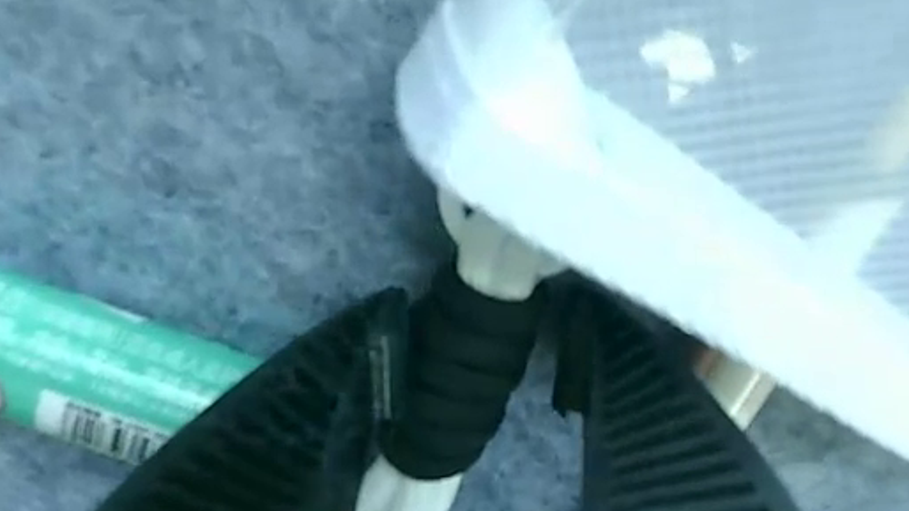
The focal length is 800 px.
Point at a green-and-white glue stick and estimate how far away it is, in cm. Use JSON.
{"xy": [64, 365], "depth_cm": 10.7}
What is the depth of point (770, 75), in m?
0.11
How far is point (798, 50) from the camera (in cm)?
10.7
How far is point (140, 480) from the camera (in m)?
0.08
